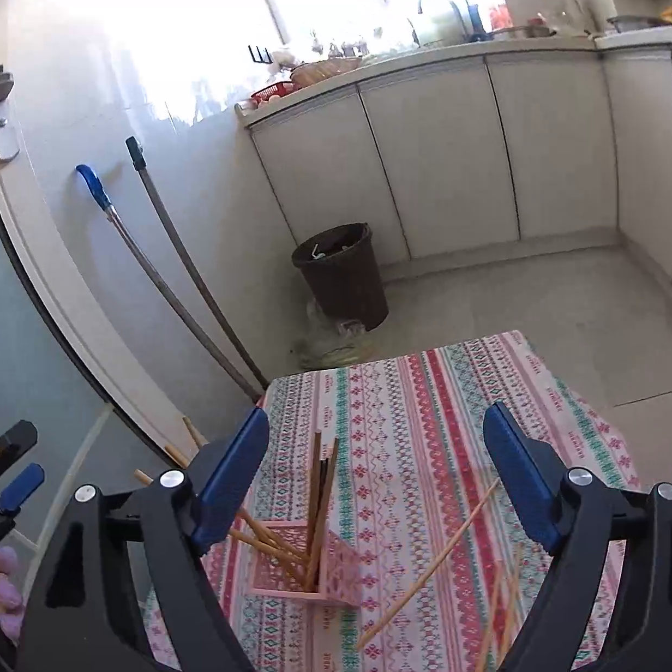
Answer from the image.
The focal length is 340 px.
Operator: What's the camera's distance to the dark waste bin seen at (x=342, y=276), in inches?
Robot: 37.6 inches.
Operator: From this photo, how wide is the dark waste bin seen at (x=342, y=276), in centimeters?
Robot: Best guess: 21.4 centimeters.
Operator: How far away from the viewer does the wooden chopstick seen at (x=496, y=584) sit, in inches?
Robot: It's about 9.3 inches away.
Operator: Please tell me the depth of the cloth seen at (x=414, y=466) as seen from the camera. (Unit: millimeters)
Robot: Roughly 377 millimeters from the viewpoint.
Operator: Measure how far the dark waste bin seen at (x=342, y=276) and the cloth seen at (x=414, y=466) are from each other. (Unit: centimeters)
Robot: About 66.9 centimeters, straight-line.
